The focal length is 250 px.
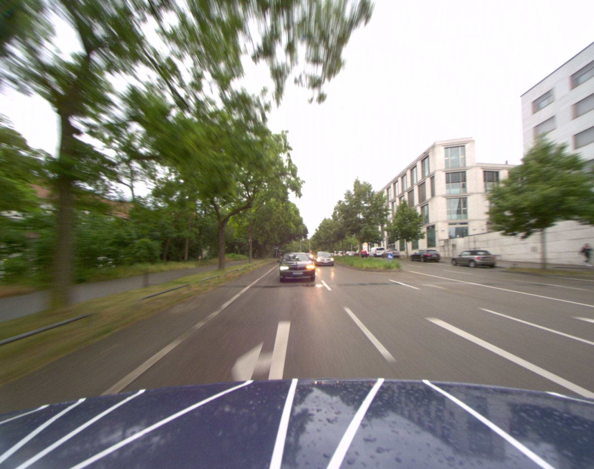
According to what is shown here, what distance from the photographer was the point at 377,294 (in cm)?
903

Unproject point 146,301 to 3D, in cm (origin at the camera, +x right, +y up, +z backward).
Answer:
(-445, -198, -735)

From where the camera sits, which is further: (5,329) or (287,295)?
(287,295)

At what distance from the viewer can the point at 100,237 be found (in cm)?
1244

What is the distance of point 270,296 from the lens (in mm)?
9179

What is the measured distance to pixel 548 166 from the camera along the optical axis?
15684mm

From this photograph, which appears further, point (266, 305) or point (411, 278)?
point (411, 278)

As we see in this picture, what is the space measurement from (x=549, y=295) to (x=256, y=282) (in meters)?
11.8

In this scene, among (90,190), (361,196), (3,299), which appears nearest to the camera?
(90,190)

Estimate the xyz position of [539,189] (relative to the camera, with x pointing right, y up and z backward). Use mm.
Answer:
(13558, 2480, -14542)

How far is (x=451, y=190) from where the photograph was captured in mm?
39163

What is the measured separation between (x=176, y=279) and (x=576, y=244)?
2889 centimetres

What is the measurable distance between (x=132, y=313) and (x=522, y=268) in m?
23.3

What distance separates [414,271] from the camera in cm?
1757

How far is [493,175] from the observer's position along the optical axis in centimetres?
3896

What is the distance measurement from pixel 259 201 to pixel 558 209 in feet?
73.9

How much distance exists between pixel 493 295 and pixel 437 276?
633 cm

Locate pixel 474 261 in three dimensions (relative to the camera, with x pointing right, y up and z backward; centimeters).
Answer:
(1428, -223, -2055)

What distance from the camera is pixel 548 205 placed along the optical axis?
15.0m

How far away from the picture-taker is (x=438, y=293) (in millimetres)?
8993

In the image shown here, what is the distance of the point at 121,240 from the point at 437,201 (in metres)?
40.6

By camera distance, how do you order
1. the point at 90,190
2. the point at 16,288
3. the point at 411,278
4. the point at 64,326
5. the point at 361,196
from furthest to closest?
the point at 361,196
the point at 411,278
the point at 16,288
the point at 90,190
the point at 64,326

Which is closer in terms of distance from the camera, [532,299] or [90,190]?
[90,190]
